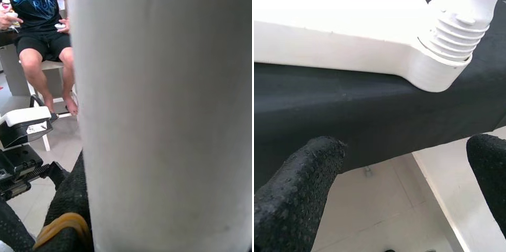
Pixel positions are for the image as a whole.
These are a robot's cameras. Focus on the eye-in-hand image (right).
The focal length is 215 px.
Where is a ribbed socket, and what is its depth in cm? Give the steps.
Location: (451, 40)
Edge pixels: (429, 14), (484, 34)
Apparent size = √((484 − 429)² + (34 − 14)²) = 59 px
Real size ≈ 4.5 cm
Depth = focal length × real size ÷ apparent size = 215 × 4.5 ÷ 59 = 16.4 cm
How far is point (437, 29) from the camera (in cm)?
16.6
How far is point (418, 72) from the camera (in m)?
0.196
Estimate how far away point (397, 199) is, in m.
0.848
